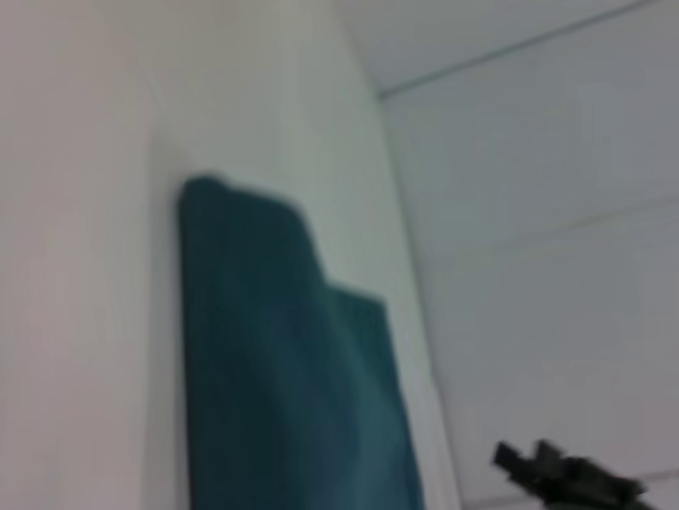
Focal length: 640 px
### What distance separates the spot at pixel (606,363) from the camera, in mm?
858

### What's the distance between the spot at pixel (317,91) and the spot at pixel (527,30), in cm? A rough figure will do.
49

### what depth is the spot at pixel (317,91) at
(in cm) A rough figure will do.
82

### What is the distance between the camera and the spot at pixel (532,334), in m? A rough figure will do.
0.92

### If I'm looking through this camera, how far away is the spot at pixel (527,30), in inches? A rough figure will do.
44

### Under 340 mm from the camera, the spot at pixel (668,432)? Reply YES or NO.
NO

